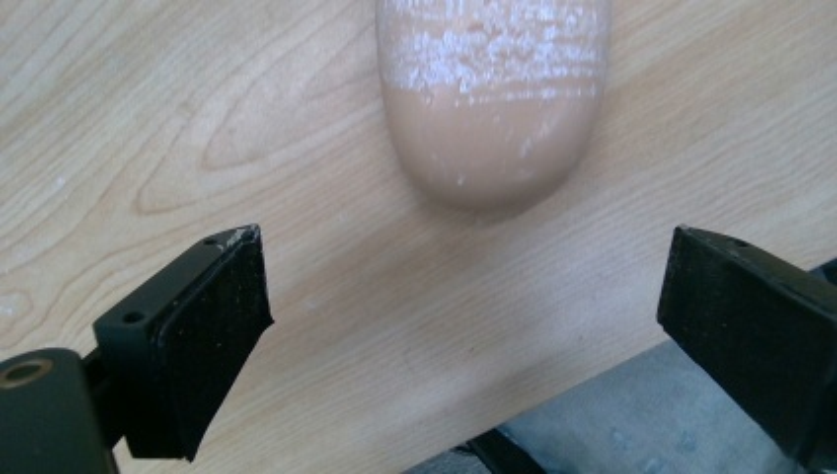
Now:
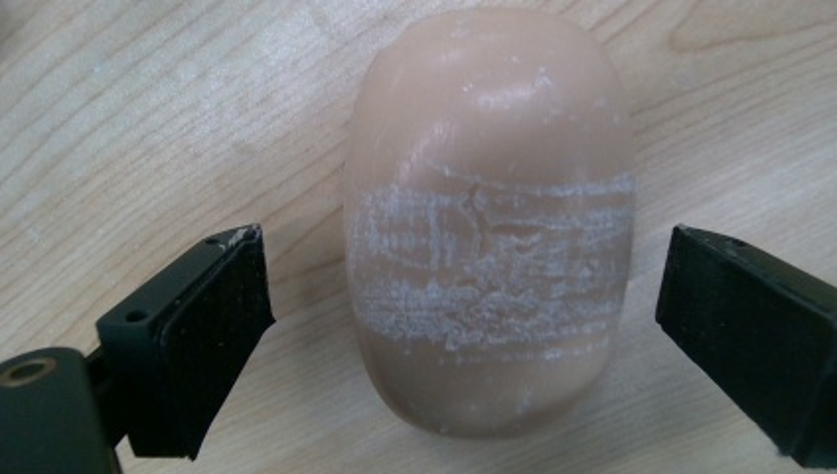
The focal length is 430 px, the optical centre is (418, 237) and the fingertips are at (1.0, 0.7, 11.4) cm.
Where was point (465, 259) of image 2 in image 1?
[474, 6]
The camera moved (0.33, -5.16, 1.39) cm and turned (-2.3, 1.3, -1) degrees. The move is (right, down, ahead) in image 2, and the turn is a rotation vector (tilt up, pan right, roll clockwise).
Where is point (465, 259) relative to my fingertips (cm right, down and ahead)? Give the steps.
Same point in image 1: (474, 6)
Lens distortion: small
With the camera's turn undone = (474, 6) rotated by (2.3, -1.3, 1) degrees = (470, -15)
Disparity in y = -15 - 259 = -274 px
Pixels from centre = -15 - 237 = -252 px
Depth = (focal length * move down - pixels from centre * move ahead) / disparity = (430 * (-5.16) - (-252) * 1.39) / (-274) = (-2218.8 - (-350.28)) / (-274) = -1868.52 / (-274) = 6.8 cm
Right of the camera = (x - centre x) * depth / focal length = (465 - 418) * 6.8 / 430 = 0.7 cm
Down from the camera = (y - centre y) * depth / focal length = (259 - 237) * 6.8 / 430 = 0.3 cm
From the fingertips = (right, down, depth) - fingertips = (0.7, 0.3, 6.8) - (1.0, 0.7, 11.4) = (-0.3, -0.4, -4.6) cm
Between the fingers? maybe
